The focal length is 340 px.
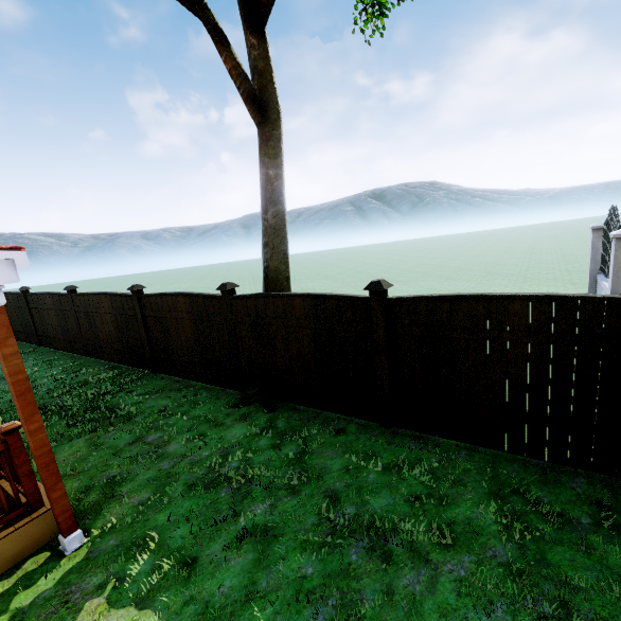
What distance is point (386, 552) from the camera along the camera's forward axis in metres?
3.17

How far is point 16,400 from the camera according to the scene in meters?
3.28

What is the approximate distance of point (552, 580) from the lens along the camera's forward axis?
9.00 feet

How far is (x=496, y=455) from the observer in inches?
167

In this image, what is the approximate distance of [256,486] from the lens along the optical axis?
424cm

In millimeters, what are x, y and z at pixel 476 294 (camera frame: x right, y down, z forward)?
(1981, -195, 3995)

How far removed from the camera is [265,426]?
558 cm

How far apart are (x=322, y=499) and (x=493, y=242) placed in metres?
40.6

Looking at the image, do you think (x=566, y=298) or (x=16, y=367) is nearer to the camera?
(x=16, y=367)

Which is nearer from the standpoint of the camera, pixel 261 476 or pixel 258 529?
pixel 258 529

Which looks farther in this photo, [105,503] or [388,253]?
[388,253]

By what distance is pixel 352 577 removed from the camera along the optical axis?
299 cm

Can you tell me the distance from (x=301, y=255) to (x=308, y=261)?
37.9 feet

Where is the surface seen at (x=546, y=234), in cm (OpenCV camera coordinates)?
(2778, -890, 3929)

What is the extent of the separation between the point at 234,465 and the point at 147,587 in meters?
1.68

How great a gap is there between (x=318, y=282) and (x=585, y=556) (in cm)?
1994

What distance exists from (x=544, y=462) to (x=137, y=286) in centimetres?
840

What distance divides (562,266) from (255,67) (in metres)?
19.3

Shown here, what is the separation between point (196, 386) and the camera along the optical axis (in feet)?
24.7

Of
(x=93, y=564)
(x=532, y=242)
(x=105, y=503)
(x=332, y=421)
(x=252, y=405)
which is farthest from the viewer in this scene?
(x=532, y=242)

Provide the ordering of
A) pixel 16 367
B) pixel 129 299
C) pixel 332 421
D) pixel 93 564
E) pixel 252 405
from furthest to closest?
pixel 129 299
pixel 252 405
pixel 332 421
pixel 93 564
pixel 16 367

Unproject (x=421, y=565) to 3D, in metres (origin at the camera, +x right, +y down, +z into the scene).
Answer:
(1.00, 2.29, 3.01)

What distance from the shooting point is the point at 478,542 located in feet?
10.3
